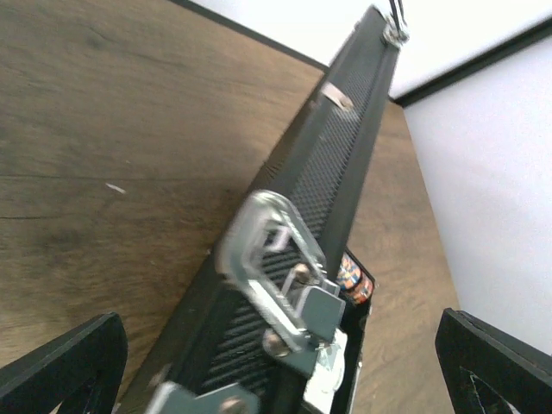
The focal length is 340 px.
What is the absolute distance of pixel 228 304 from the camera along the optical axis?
0.095m

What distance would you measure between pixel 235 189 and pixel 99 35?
0.201 metres

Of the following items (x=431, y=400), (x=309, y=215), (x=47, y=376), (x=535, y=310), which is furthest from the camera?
(x=535, y=310)

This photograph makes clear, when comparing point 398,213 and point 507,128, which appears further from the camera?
point 507,128

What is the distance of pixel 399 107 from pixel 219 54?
55.8 centimetres

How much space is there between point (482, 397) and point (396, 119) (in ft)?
2.632

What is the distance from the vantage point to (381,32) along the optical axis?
211 mm

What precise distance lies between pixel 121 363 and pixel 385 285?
525 millimetres

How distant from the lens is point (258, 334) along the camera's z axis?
0.095 metres

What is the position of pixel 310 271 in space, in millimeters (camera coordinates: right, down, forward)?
(10, 19, 106)

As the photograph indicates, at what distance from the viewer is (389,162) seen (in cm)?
70.3

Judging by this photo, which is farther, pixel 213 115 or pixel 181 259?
pixel 213 115

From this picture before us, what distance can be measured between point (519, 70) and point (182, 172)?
0.770 meters

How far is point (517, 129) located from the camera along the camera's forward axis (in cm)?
72.5

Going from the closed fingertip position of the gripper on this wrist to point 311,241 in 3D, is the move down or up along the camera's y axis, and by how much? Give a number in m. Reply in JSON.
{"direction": "up", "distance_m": 0.024}

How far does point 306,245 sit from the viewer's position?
0.354 ft

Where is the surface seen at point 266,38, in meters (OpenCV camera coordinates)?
(-0.021, -0.265, 0.520)

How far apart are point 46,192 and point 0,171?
0.100ft

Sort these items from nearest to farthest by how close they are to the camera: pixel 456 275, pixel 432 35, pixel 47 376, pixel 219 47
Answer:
pixel 47 376 < pixel 219 47 < pixel 432 35 < pixel 456 275

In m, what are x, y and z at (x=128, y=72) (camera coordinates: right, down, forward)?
(-0.150, -0.136, 0.331)

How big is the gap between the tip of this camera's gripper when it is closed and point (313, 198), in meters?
0.047

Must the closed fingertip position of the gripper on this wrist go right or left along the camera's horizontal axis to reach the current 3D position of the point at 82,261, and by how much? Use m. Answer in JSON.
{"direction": "left", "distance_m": 0.152}

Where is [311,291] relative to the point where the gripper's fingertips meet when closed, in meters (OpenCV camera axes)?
(0.009, -0.011, 0.004)

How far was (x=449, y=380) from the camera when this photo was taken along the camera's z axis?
0.290 feet

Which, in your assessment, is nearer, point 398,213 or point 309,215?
point 309,215

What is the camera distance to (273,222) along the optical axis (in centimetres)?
10.1

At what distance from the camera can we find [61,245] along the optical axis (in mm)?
251
